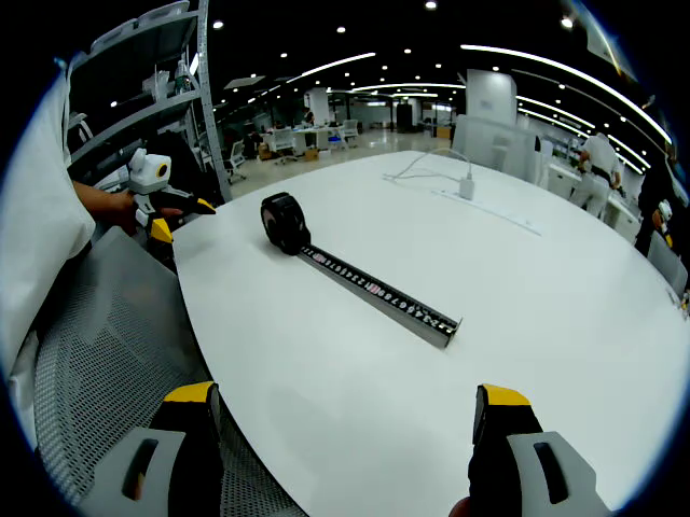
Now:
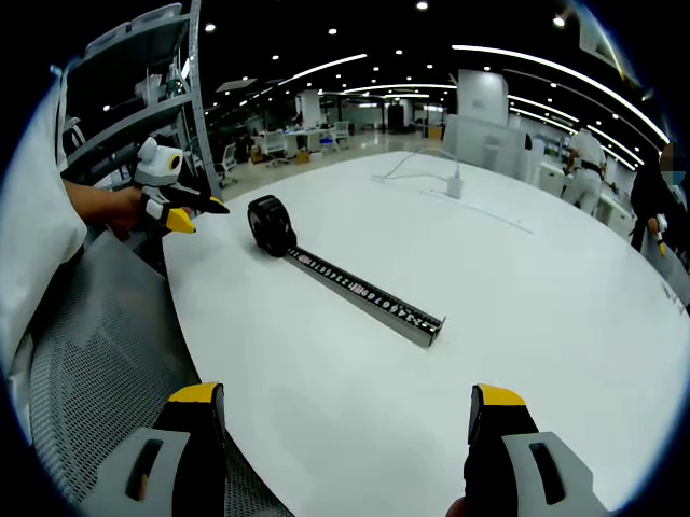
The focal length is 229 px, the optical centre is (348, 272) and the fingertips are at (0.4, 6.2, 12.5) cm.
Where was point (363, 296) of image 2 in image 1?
[380, 296]
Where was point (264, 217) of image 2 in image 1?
[278, 214]
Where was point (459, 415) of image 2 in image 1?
[466, 415]
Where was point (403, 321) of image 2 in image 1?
[420, 322]
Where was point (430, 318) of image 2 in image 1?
[446, 319]
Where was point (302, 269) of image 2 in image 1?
[317, 268]
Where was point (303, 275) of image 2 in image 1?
[317, 273]
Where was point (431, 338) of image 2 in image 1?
[448, 339]
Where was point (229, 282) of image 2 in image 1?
[239, 279]
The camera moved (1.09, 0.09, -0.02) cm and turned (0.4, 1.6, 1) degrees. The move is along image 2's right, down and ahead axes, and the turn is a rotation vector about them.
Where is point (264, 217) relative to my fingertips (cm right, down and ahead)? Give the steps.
Same point in image 1: (278, 214)
Lens distortion: small
Without the rotation = (278, 214) rotated by (-0.4, -1.6, -1) degrees = (270, 216)
Shift in x = 270 - 264 = 6 px, too small to triangulate
Depth ≈ 30.9 cm
Right of the camera ≈ -12.1 cm
Down from the camera ≈ -8.1 cm
Offset = (right, down, depth) - fingertips = (-12.1, -8.1, 30.9) - (0.4, 6.2, 12.5) = (-12.5, -14.3, 18.4) cm
Is that point where the fingertips would close? no
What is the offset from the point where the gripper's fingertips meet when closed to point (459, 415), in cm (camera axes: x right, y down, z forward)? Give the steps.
Same point in image 1: (466, 415)
Lens distortion: too large to triangulate
Depth ≈ 14.1 cm
Right of the camera ≈ 8.9 cm
Down from the camera ≈ 11.4 cm
Offset = (right, down, depth) - fingertips = (8.9, 11.4, 14.1) - (0.4, 6.2, 12.5) = (8.5, 5.2, 1.6) cm
Is that point where the fingertips would close? no
